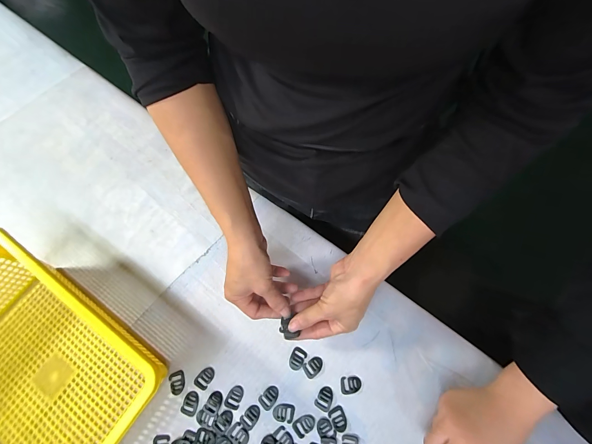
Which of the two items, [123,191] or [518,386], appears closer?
[518,386]

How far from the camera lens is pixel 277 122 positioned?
279mm

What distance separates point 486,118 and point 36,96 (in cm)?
75.0

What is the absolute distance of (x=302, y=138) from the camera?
0.290 metres

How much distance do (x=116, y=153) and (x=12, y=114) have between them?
0.238 meters

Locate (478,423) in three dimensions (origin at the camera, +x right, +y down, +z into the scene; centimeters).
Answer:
(18.8, 20.8, 29.6)

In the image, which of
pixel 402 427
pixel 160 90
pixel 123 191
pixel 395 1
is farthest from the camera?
pixel 123 191

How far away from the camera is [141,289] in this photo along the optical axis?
0.423 metres

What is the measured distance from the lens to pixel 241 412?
365mm

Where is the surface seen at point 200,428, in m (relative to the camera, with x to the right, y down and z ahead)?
(-0.120, 0.260, 0.361)

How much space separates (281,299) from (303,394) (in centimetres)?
13.2

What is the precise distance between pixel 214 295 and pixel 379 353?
24.2 cm

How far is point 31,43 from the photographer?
0.622m

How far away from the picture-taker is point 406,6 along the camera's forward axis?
0.149 m

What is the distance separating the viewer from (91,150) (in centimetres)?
51.5

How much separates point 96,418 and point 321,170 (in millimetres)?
421

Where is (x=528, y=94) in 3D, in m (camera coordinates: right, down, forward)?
(0.170, -0.093, 0.210)

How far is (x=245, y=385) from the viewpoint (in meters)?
0.376

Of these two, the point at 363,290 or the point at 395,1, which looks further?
the point at 363,290

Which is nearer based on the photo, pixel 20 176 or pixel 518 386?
pixel 518 386

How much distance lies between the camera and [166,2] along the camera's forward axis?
0.221 meters

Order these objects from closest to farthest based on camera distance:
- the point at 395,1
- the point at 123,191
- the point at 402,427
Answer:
the point at 395,1, the point at 402,427, the point at 123,191

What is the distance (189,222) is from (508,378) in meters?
0.454
